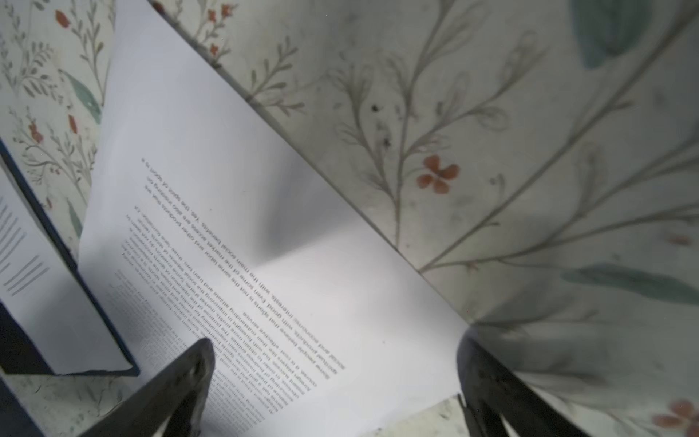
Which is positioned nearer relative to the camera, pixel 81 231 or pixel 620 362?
pixel 620 362

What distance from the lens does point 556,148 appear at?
66 millimetres

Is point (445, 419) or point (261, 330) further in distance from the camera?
point (261, 330)

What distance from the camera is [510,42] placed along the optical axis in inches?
2.48

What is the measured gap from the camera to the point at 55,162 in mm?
163

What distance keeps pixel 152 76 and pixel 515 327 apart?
175 mm

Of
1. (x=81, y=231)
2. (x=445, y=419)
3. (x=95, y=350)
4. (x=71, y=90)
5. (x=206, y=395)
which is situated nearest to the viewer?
(x=206, y=395)

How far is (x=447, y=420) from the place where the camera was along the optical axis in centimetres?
10.8

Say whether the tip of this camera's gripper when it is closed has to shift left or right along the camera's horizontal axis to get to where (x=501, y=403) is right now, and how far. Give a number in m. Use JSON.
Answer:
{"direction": "right", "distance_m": 0.051}

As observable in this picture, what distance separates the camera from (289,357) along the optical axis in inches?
5.32

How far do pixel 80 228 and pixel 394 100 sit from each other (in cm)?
23.3

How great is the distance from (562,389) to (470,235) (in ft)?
0.201

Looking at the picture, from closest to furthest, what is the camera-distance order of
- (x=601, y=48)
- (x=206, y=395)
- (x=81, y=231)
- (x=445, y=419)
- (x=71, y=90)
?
(x=601, y=48) → (x=206, y=395) → (x=445, y=419) → (x=71, y=90) → (x=81, y=231)

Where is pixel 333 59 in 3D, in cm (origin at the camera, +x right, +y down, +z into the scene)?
(-0.1, -4.7, 8.0)

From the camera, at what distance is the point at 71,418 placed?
0.366 meters

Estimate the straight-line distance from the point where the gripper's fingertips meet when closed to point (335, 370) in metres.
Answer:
0.039

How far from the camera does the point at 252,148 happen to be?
0.336 feet

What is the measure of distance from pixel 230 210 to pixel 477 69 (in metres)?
0.109

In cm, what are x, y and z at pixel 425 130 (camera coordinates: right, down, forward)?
(2.7, -2.4, 7.7)

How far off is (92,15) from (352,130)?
0.134 meters

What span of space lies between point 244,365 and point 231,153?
124 millimetres

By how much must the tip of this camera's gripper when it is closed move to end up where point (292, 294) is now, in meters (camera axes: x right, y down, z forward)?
(-0.021, -0.013, 0.025)

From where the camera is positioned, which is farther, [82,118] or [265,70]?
[82,118]

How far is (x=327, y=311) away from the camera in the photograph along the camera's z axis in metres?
0.115

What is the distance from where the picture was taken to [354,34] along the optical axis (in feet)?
0.248

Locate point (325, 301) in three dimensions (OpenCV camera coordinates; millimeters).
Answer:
(-5, 38, 113)

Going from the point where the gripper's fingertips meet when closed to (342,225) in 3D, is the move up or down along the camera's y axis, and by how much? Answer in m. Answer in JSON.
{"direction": "up", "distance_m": 0.046}
